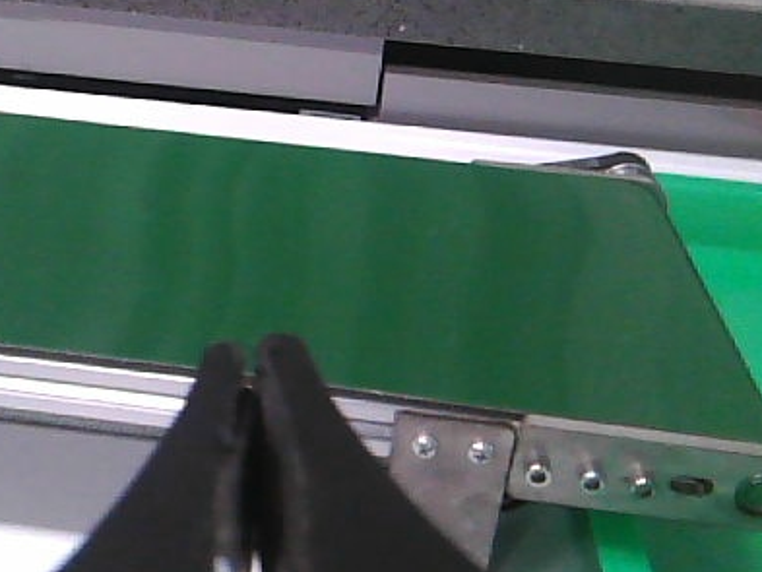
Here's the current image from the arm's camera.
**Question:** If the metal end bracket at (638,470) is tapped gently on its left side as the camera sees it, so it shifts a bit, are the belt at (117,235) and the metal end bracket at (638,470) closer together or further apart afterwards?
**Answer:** further apart

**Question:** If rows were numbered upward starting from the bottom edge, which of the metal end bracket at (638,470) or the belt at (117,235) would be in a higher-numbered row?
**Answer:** the belt

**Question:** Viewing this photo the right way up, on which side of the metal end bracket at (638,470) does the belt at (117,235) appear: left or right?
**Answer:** left

